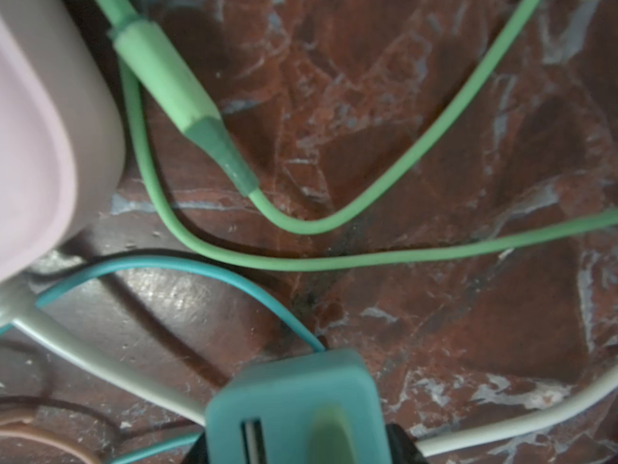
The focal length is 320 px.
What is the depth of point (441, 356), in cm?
13.4
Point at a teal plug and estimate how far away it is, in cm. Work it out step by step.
Position in the image: (293, 420)
Edges: (209, 462), (385, 429)
Span in pixels = sqrt((385 - 209)^2 + (462 - 429)^2) = 179 px
True span ≈ 4.0 cm
Depth = focal length * true span / span in pixels = 320 * 4.0 / 179 = 7.2 cm
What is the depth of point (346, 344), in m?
0.125
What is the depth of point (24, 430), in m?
0.114
